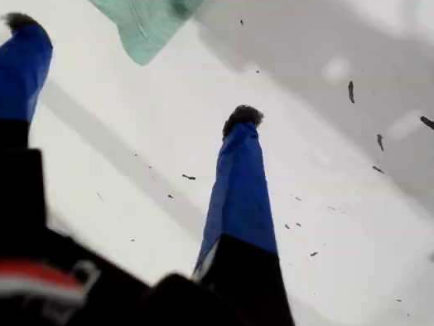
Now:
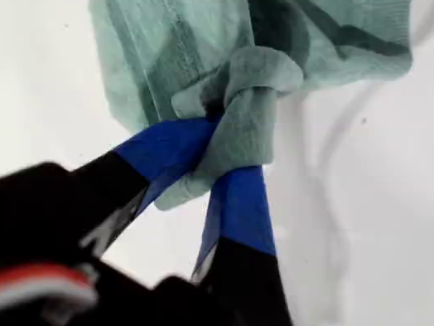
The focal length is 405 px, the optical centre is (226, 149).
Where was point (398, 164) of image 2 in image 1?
out of view
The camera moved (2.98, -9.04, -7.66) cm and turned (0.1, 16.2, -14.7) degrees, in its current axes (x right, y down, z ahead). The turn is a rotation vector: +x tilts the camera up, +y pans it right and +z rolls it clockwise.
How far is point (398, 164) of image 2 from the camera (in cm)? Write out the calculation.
Same point in image 1: out of view, so can't triangulate
Depth ≈ 21.0 cm
